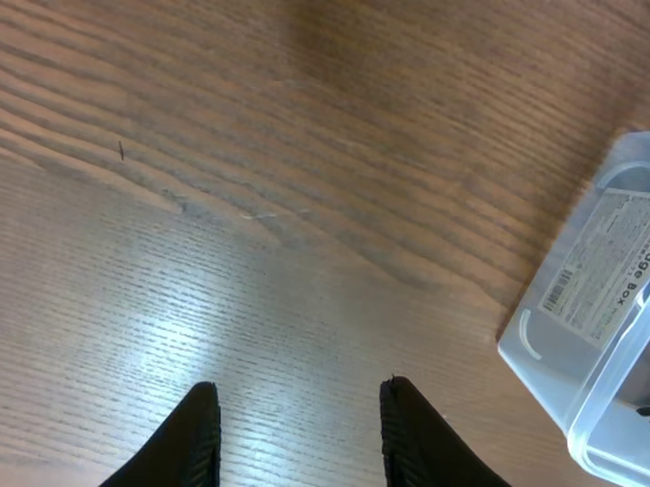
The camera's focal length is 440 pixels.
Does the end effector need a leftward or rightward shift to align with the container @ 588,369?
right
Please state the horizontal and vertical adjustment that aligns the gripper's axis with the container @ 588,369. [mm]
right by 128 mm and down by 73 mm
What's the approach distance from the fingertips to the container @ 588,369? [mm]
91 mm
